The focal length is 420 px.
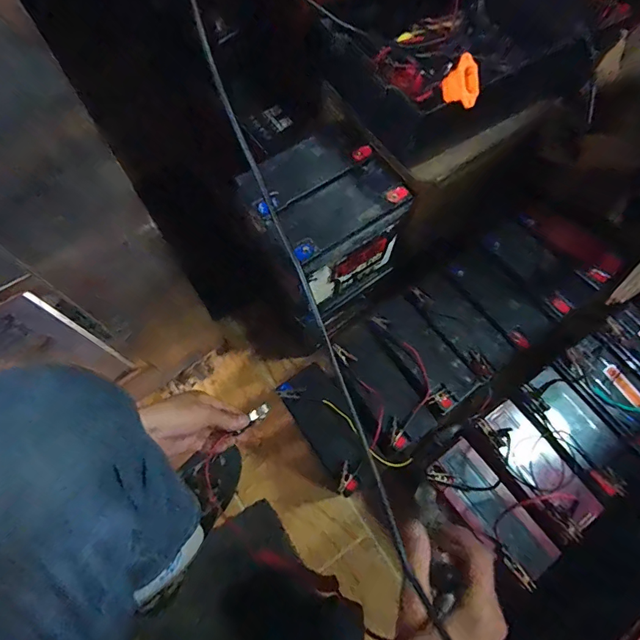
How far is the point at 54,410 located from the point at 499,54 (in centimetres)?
68.9

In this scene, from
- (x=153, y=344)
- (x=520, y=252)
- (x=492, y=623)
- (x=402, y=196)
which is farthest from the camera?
(x=153, y=344)

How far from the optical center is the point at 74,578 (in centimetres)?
26.4

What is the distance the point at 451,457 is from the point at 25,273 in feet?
1.750

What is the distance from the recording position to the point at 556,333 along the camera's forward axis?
0.637m

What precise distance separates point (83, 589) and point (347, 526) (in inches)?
19.19

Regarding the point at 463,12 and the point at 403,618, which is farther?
the point at 463,12

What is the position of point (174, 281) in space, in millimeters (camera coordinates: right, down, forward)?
(-257, -67, 740)

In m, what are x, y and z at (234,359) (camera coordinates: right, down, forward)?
(-0.164, 0.075, 0.802)

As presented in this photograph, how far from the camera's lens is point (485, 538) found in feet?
1.737

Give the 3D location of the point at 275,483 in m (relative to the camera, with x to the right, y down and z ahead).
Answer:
(-0.077, 0.279, 0.717)

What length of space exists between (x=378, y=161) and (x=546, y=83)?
295mm

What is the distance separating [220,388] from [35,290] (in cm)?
40.9

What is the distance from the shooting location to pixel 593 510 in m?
0.537

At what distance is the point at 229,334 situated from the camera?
2.658ft

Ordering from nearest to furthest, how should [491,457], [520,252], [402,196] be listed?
[402,196]
[491,457]
[520,252]

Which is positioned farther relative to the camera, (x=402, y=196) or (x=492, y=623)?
(x=402, y=196)

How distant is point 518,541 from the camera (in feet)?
1.704

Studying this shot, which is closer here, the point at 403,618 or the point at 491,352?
the point at 403,618

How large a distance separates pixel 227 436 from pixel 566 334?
0.515m

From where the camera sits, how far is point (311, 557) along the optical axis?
0.676m

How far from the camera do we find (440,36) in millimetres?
583

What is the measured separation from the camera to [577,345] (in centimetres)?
62.2
